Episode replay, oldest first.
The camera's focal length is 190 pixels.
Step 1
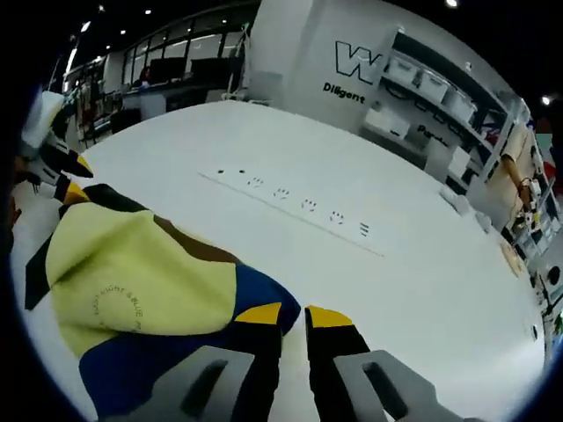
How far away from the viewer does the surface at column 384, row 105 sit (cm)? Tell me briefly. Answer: Looks like 150.1 cm.
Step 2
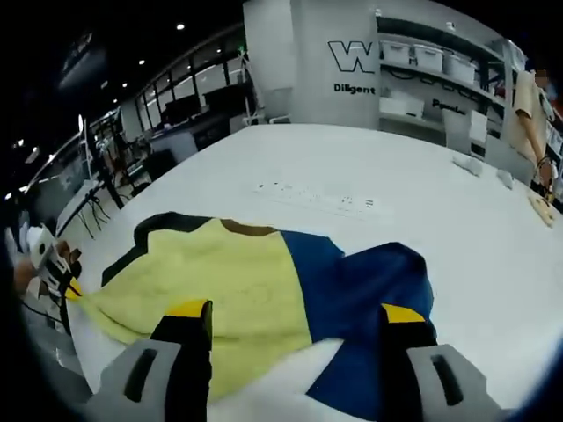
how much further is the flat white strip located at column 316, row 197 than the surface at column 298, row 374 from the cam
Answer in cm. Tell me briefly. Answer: Roughly 21.5 cm farther from the camera.
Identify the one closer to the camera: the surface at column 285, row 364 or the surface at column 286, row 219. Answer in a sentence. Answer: The surface at column 285, row 364 is closest.
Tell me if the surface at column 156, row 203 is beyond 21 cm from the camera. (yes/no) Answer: Yes
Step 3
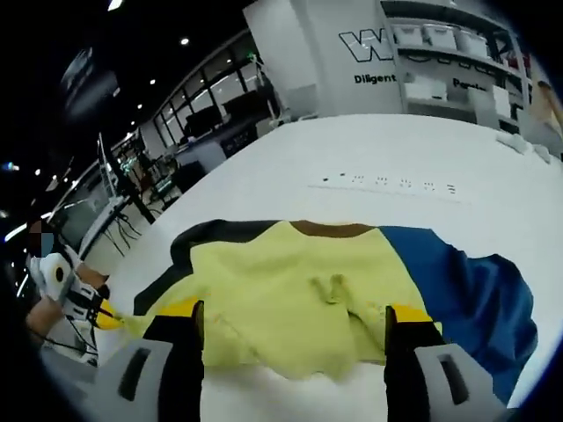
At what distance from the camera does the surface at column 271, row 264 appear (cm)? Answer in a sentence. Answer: I'd say 20.5 cm.
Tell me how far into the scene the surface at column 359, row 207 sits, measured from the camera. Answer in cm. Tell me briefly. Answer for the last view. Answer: About 25.2 cm from the camera.
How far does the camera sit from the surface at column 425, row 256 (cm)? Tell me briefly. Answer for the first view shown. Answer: Somewhere near 23.7 cm.
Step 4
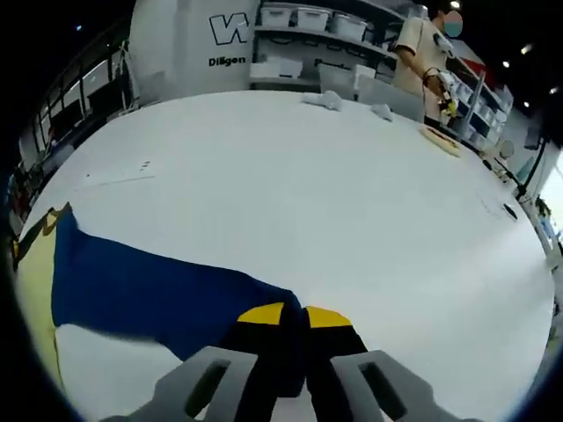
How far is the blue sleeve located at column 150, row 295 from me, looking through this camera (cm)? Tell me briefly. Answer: Estimated at 10.7 cm.
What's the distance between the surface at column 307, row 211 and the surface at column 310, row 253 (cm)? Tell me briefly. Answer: Estimated: 4.6 cm.
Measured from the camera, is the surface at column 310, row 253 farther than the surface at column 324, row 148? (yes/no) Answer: No
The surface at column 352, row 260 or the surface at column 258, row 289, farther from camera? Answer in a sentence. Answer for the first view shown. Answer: The surface at column 352, row 260 is more distant.
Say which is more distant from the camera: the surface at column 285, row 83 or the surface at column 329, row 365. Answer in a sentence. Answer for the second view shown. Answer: The surface at column 285, row 83 is deeper.
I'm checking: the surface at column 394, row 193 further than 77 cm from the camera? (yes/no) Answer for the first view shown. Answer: No
